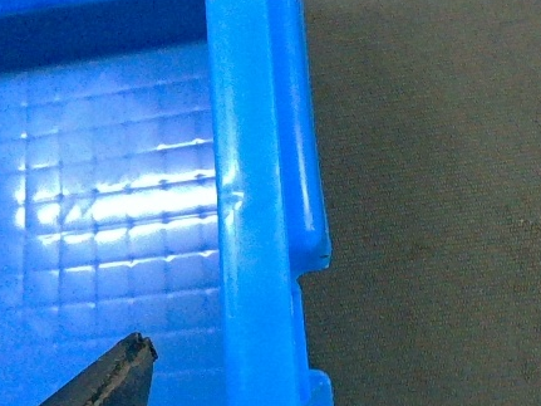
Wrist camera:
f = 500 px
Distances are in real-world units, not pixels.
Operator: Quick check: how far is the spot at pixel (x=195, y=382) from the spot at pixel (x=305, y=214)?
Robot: approx. 17.0 centimeters
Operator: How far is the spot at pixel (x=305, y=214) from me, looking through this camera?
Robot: approx. 11.9 centimeters
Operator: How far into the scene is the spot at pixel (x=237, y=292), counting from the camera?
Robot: approx. 10.9 centimeters
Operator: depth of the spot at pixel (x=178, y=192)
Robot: approx. 28.9 centimeters
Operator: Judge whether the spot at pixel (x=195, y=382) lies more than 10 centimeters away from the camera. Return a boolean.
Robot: true
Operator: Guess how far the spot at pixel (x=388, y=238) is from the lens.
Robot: approx. 27.3 centimeters
